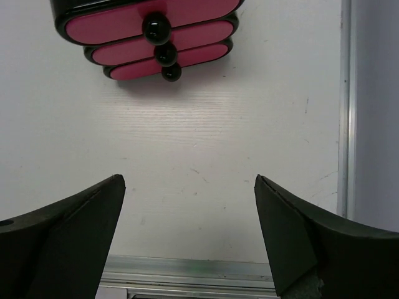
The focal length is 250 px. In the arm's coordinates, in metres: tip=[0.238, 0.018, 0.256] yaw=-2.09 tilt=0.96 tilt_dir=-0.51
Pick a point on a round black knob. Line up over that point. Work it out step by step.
Round black knob: at (156, 28)
Where the gripper would land: (198, 175)
Offset right in the image ~ -0.040 m
Offset up in the image ~ 0.148 m
Image right, in the arm's axes = (cos(yaw), sin(yaw)) = (cos(-2.09), sin(-2.09)) = (-0.496, -0.868)
Image up, in the arm's axes = (-sin(yaw), cos(yaw)) = (0.868, -0.496)
Move = offset right * image right + offset up * image up = -0.040 * (-0.496, -0.868) + 0.148 * (0.868, -0.496) = (0.148, -0.039) m
Target = tip + move = (0.238, 0.018) + (0.148, -0.039) = (0.386, -0.021) m
Length of the move = sqrt(0.148**2 + (-0.039)**2) = 0.153 m
Lined up before the move (within 0.02 m)? 0.153 >= 0.02, so no
